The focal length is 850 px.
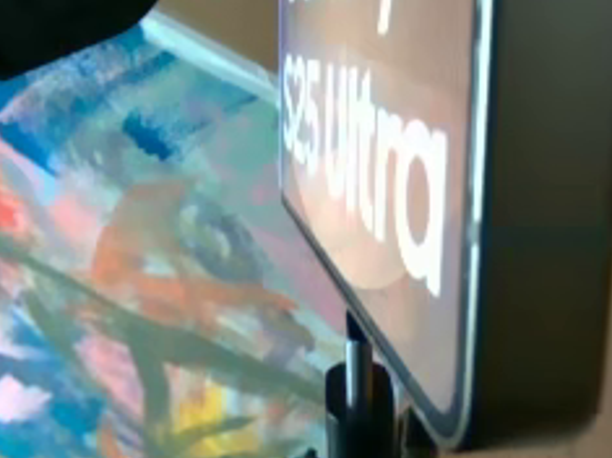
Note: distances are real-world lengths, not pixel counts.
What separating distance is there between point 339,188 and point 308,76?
2.2cm

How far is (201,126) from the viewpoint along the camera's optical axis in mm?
928

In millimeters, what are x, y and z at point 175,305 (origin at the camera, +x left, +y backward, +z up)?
(171, -1134, -101)

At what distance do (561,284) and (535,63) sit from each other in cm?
1.2

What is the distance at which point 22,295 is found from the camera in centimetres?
118.1

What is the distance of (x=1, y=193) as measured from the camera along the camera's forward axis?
1.063m

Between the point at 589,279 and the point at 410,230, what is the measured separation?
0.048 feet

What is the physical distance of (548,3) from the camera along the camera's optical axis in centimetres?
4.1

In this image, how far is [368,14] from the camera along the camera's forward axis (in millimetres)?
66

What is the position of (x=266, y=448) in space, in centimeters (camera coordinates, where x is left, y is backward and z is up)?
(5.8, -130.5, -33.6)

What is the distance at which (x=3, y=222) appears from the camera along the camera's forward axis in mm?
1094

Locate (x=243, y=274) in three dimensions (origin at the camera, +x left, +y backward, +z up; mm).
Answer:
(77, -1066, -56)

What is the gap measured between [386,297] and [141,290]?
1090 mm

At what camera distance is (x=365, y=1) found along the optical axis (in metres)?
0.066

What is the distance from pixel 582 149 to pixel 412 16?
0.054 feet

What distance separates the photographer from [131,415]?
1320mm

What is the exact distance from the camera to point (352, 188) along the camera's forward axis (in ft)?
0.243
